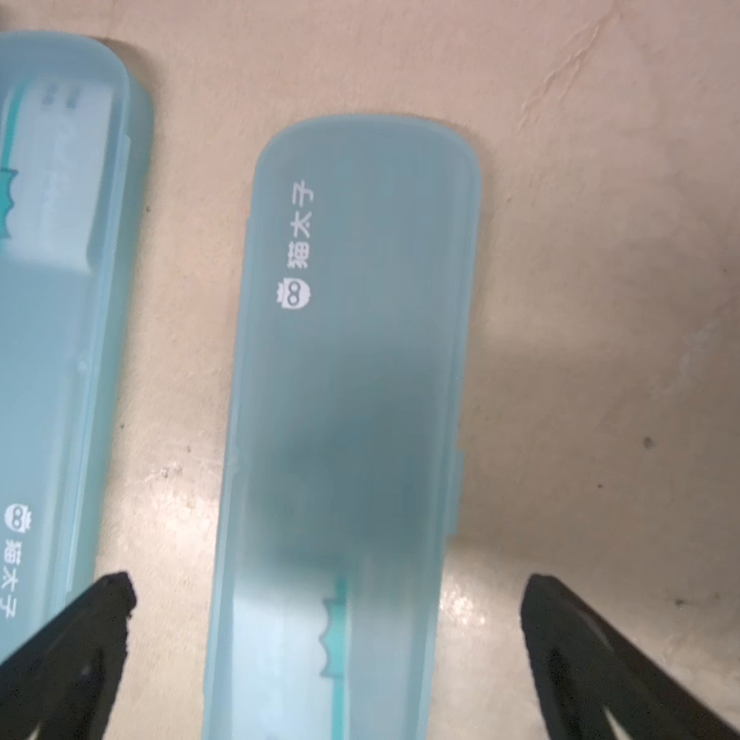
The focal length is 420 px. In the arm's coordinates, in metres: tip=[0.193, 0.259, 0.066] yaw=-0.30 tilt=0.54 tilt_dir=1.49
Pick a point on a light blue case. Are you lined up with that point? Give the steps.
Light blue case: pixel (343, 460)
Going straight down, the gripper lands at: (344, 543)
Offset right in the image ≈ 0.000 m
Offset up in the image ≈ 0.025 m
Image right, in the arm's axes = (cos(yaw), sin(yaw)) = (cos(-0.30), sin(-0.30)) = (0.955, -0.296)
Image up, in the arm's axes = (-sin(yaw), cos(yaw)) = (0.296, 0.955)
Move = offset right × image right + offset up × image up = 0.000 × (0.955, -0.296) + 0.025 × (0.296, 0.955) = (0.007, 0.024) m
New position = tip + move = (0.193, 0.259) + (0.007, 0.024) = (0.200, 0.283) m
Length of the move = √(0.007² + 0.024²) = 0.025 m
Lined up (within 0.02 m)? 0.025 ≥ 0.02, so no
